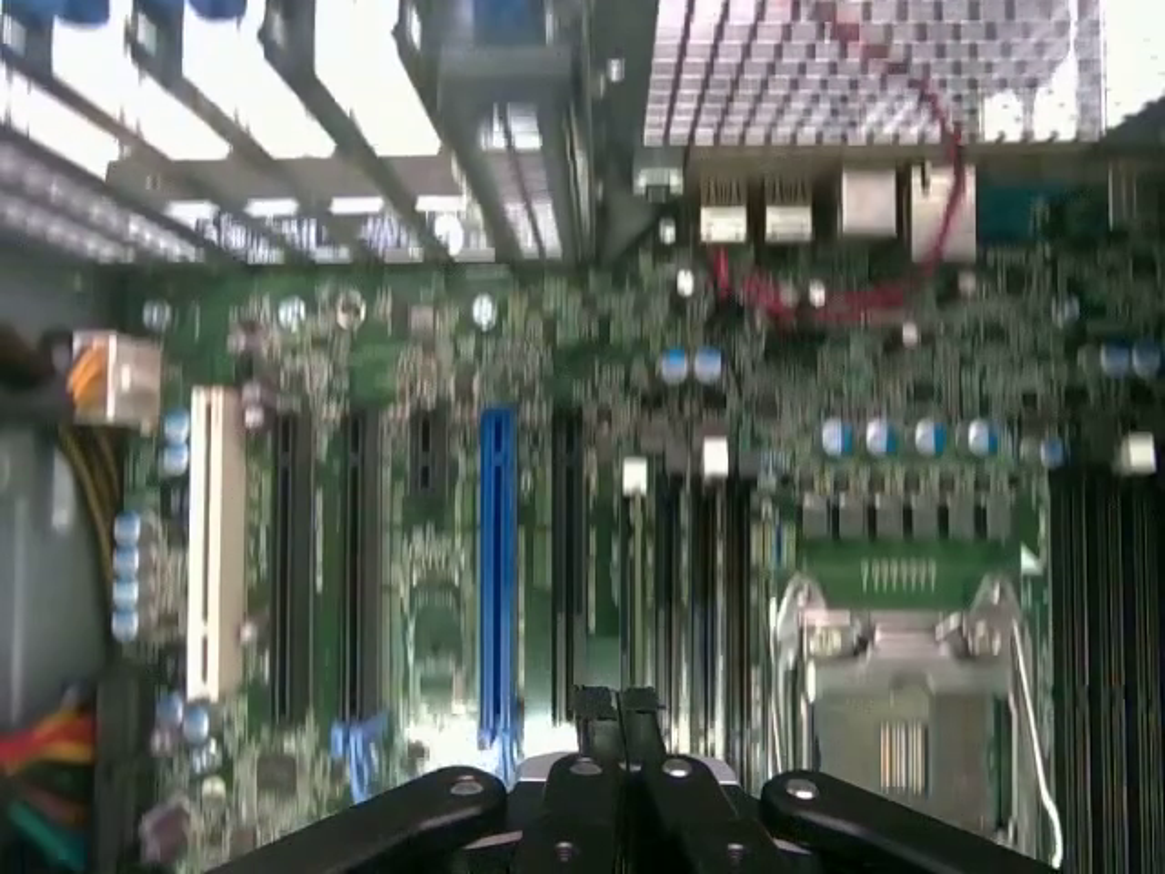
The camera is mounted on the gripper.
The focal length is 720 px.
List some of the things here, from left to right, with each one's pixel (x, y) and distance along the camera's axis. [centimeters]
- blue capacitor: [124, 623]; 20.7 cm
- blue capacitor: [126, 532]; 20.8 cm
- blue capacitor: [126, 594]; 20.7 cm
- blue capacitor: [173, 459]; 20.8 cm
- white expansion slot: [217, 448]; 20.2 cm
- black memory slot: [292, 519]; 21.1 cm
- black memory slot: [361, 510]; 21.3 cm
- blue expansion slot: [497, 507]; 20.8 cm
- black memory slot: [568, 481]; 21.0 cm
- blue capacitor: [674, 368]; 20.3 cm
- blue capacitor: [707, 365]; 20.3 cm
- black memory slot: [738, 501]; 20.8 cm
- red cable: [763, 292]; 21.1 cm
- blue capacitor: [836, 434]; 20.5 cm
- blue capacitor: [880, 439]; 20.3 cm
- blue capacitor: [929, 436]; 20.2 cm
- blue capacitor: [980, 436]; 20.2 cm
- black memory slot: [1105, 556]; 20.5 cm
- blue capacitor: [1114, 357]; 20.4 cm
- blue capacitor: [1145, 355]; 20.2 cm

